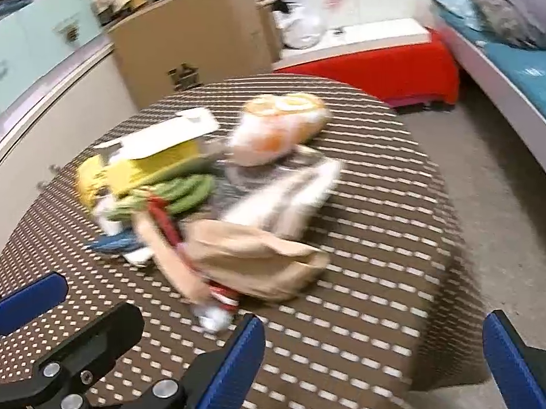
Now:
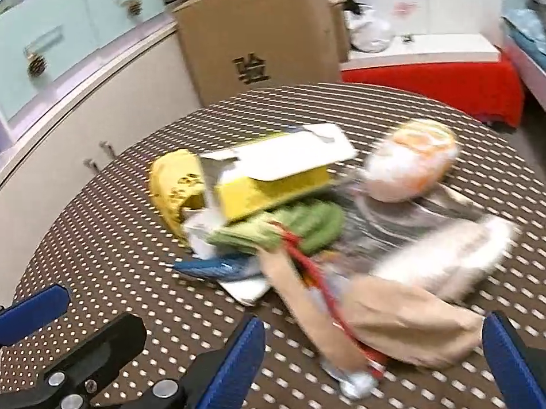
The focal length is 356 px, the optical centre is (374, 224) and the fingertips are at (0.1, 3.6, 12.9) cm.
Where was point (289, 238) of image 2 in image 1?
[154, 200]
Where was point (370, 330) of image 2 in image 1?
[209, 264]
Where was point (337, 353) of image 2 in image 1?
[190, 291]
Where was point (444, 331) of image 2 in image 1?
[265, 257]
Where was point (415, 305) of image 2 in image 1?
[240, 238]
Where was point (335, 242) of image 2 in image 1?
[203, 204]
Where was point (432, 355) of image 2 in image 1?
[268, 285]
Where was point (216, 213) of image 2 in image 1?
[113, 195]
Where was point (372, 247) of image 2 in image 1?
[227, 203]
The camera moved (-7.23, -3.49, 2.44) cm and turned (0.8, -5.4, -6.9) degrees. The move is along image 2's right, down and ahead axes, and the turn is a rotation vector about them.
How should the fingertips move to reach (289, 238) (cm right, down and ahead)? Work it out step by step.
In image 1: (154, 200)
Lens distortion: too large to triangulate
Depth by eye ≈ 17.6 cm
Right of the camera = (x - centre x) * depth / focal length = (289 - 374) * 17.6 / 356 = -4.2 cm
Down from the camera = (y - centre y) * depth / focal length = (238 - 224) * 17.6 / 356 = 0.7 cm
From the fingertips = (right, down, depth) - fingertips = (-4.2, 0.7, 17.6) - (0.1, 3.6, 12.9) = (-4.3, -2.9, 4.7) cm
Between the fingers? no
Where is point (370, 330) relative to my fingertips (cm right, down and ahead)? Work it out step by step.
In image 1: (209, 264)
Lens distortion: too large to triangulate
Depth by eye ≈ 16.0 cm
Right of the camera = (x - centre x) * depth / focal length = (370 - 374) * 16.0 / 356 = -0.2 cm
Down from the camera = (y - centre y) * depth / focal length = (330 - 224) * 16.0 / 356 = 4.8 cm
From the fingertips = (right, down, depth) - fingertips = (-0.2, 4.8, 16.0) - (0.1, 3.6, 12.9) = (-0.3, 1.2, 3.1) cm
Between the fingers? no
